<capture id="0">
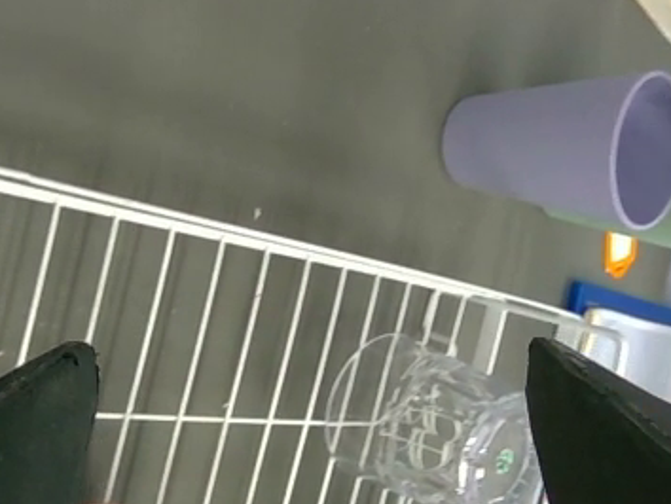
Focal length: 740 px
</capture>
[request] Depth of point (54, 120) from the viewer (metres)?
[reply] 0.318 m.
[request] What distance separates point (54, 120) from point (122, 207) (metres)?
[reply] 0.055 m.
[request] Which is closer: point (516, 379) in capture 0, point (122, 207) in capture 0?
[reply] Point (122, 207) in capture 0.
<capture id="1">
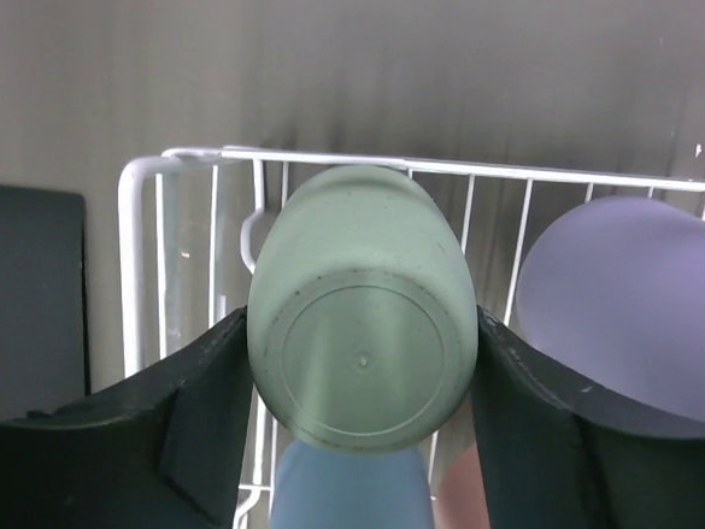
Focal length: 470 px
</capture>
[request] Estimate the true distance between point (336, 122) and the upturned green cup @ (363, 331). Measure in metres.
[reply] 0.155 m.
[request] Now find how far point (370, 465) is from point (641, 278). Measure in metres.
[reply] 0.132 m.
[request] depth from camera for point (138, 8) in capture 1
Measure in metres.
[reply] 0.224 m.
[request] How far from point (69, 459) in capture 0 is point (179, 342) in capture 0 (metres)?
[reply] 0.247 m.
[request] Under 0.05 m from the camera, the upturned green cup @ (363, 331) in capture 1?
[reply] No.
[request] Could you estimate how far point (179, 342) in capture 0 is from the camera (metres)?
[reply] 0.377 m.
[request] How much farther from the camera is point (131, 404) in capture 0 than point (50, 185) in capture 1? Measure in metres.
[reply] 0.114 m.
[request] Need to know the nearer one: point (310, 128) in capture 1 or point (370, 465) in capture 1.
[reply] Point (370, 465) in capture 1.
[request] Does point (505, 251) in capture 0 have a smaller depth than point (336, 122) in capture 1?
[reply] No.
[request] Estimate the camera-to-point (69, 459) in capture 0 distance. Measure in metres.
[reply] 0.132 m.
